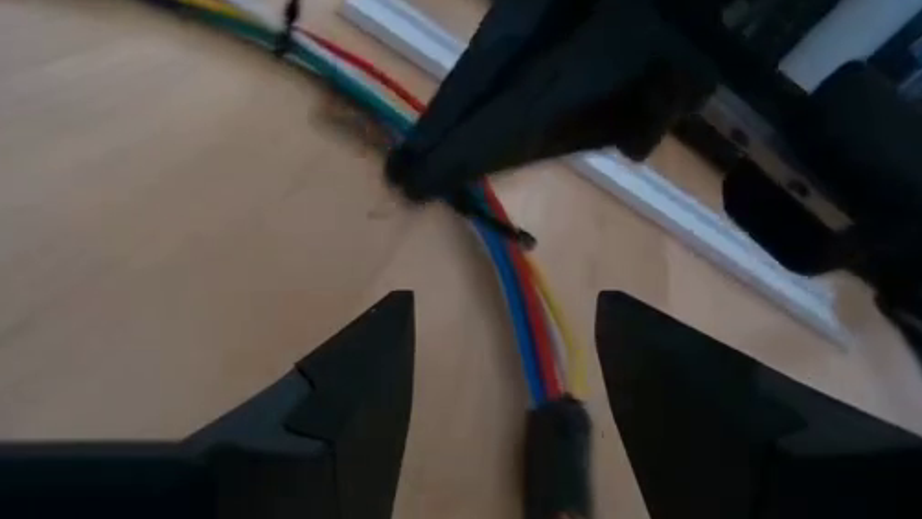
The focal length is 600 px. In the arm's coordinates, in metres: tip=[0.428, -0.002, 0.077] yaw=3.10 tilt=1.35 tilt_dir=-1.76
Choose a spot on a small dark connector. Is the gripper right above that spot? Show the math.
Small dark connector: at (556, 466)
Going straight down, the gripper lands at: (334, 501)
Gap right in the picture ≈ 0.060 m
Gap up in the picture ≈ 0.022 m
Picture right, in the arm's axes = (cos(yaw), sin(yaw)) = (cos(3.10), sin(3.10)) = (-0.999, 0.042)
Picture up, in the arm's axes = (-sin(yaw), cos(yaw)) = (-0.042, -0.999)
Move = gap right × picture right + gap up × picture up = 0.060 × (-0.999, 0.042) + 0.022 × (-0.042, -0.999) = (-0.061, -0.019) m
Target = tip + move = (0.428, -0.002) + (-0.061, -0.019) = (0.367, -0.021) m
Distance to move = √((-0.061)² + (-0.019)²) = 0.064 m
Lined up (within 0.02 m)? 0.064 ≥ 0.02, so no
